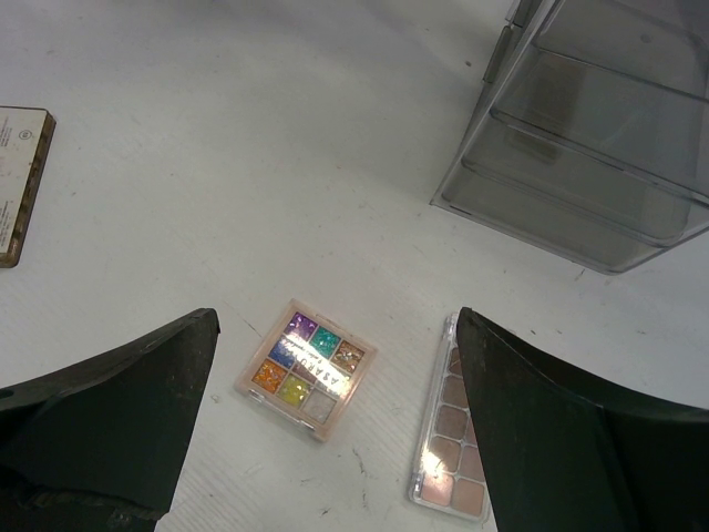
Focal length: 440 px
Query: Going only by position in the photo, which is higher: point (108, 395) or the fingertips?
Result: The fingertips.
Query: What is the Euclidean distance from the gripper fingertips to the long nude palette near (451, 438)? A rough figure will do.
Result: 18 cm.
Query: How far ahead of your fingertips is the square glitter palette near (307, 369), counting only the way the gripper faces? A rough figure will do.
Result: 5 cm.
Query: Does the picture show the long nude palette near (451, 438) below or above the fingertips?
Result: Below.
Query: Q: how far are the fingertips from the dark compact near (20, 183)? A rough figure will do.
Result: 30 cm.
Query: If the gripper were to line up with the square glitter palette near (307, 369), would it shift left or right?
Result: Left.
